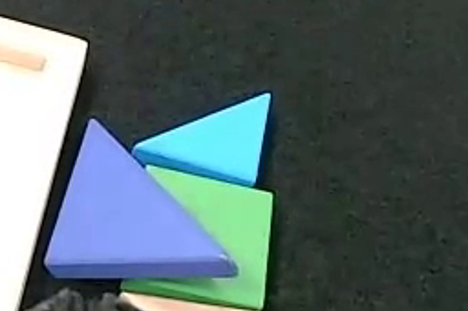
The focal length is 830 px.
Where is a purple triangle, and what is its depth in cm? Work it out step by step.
Pixel: (123, 229)
Opposite edges: (81, 277), (167, 192)
Apparent size = sqrt((167 - 81)^2 + (277 - 192)^2) = 121 px
True size: about 3.1 cm
Distance = focal length * true size / apparent size = 830 * 3.1 / 121 = 21.3 cm
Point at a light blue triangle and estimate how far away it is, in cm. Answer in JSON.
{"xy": [216, 147], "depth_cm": 22.6}
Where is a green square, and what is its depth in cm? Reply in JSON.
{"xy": [233, 213], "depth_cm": 21.7}
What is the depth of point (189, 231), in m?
0.204
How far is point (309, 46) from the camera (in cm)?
26.2
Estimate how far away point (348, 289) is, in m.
0.219
